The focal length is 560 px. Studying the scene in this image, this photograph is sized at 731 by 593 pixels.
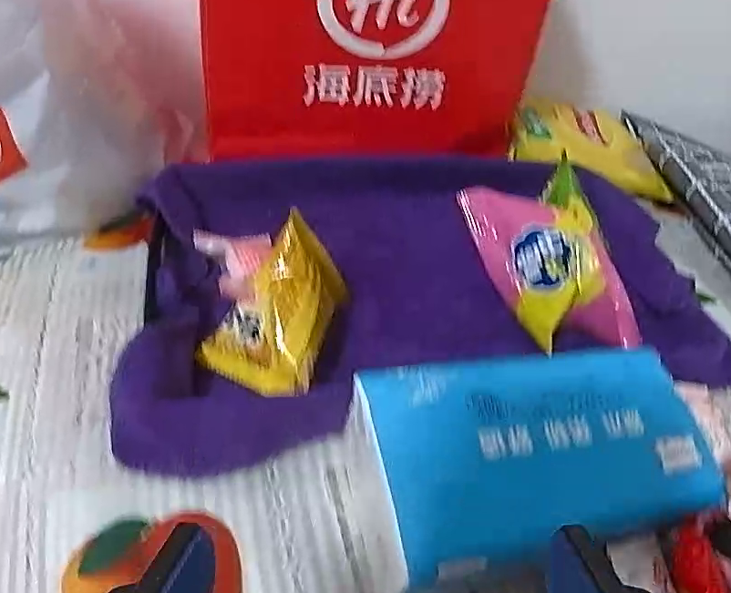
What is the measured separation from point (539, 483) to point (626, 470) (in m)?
0.041

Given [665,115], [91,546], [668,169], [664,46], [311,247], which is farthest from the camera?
[665,115]

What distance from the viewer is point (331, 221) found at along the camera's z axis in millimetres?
386

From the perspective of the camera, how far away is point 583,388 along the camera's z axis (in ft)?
0.738

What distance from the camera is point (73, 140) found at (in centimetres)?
30.2

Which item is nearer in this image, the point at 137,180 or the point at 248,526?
the point at 248,526

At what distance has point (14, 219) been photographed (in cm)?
32.2

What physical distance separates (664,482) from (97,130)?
361 mm

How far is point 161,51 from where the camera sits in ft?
1.375

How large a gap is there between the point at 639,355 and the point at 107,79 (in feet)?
1.128

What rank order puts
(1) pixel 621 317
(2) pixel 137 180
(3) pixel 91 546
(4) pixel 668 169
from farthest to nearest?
(4) pixel 668 169
(2) pixel 137 180
(1) pixel 621 317
(3) pixel 91 546

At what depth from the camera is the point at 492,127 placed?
403 millimetres

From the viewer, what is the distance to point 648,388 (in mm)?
231

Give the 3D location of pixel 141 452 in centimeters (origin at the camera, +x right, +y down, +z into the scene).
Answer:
(-10.2, 6.8, 23.3)

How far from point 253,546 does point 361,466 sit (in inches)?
2.32

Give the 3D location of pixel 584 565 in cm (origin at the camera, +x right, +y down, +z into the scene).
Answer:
(4.0, 4.7, 8.7)

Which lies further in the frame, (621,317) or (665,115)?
(665,115)

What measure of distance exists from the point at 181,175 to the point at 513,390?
0.265 meters

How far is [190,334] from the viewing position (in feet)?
0.923

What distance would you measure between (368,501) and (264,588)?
58 mm

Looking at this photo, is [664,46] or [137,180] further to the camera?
[664,46]

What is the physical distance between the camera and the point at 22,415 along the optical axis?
0.251 m

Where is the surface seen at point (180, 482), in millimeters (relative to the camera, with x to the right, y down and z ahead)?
(-86, 83, 237)
